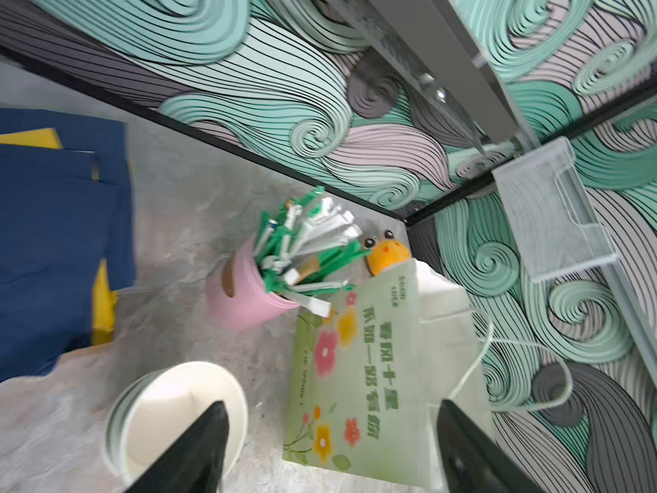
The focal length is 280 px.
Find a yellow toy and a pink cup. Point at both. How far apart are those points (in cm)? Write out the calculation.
Yellow toy: at (389, 254), depth: about 65.6 cm
Pink cup: at (242, 305), depth: about 35.3 cm
Gap in the image plane: about 25.7 cm
Depth gap = 65.6 - 35.3 = 30.3 cm
Total distance = sqrt(gap in the image plane^2 + depth gap^2) = sqrt(25.7^2 + 30.3^2) = 39.7 cm
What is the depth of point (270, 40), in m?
0.421
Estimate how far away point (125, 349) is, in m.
0.330
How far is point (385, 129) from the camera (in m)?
0.611
